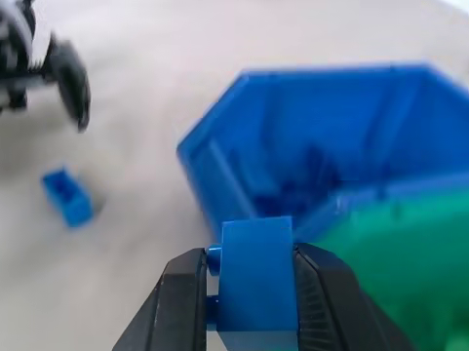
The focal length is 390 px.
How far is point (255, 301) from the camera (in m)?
0.089
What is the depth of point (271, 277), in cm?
9.2
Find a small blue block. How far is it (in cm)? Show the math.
Position in the image: (68, 197)
Edges: (50, 172), (86, 221)
Span in pixels = sqrt((86 - 50)^2 + (221 - 172)^2) = 61 px
True span ≈ 3.7 cm
Depth = focal length * true span / span in pixels = 390 * 3.7 / 61 = 23.7 cm
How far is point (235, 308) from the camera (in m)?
0.089
